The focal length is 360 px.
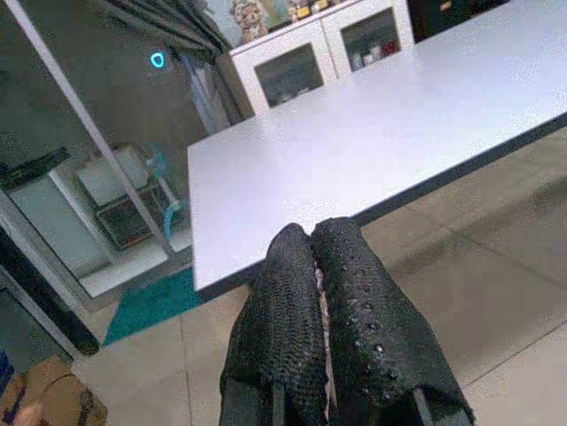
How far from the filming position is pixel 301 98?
889 mm

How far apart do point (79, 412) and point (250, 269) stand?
3.205 ft

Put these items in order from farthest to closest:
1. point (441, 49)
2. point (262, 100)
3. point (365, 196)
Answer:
point (262, 100) → point (441, 49) → point (365, 196)

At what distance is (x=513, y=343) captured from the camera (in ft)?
2.840

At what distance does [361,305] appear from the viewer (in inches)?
2.48

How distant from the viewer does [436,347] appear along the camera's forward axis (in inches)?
2.42

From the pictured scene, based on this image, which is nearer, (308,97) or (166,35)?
(308,97)

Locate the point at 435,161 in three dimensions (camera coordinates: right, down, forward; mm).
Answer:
(163, -55, 391)

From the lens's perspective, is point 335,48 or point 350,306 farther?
point 335,48

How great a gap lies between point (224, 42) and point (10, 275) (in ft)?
3.810

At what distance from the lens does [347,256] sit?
0.076 meters

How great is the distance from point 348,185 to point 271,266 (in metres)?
0.350

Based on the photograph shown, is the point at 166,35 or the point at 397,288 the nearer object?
the point at 397,288

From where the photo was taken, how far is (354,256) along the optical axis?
0.076 m

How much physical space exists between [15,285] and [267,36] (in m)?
1.230

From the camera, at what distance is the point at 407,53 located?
0.912 metres

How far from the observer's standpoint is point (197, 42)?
1375 mm

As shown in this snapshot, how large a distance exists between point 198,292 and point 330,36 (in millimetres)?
1170

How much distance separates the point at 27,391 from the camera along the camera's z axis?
922 mm

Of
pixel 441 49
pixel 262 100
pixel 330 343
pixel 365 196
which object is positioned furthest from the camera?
pixel 262 100

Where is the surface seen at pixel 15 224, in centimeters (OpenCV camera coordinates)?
(-105.7, 5.0, 138.9)

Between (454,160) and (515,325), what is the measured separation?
2.437 ft

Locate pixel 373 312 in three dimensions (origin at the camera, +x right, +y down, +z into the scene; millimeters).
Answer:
(15, 17, 62)
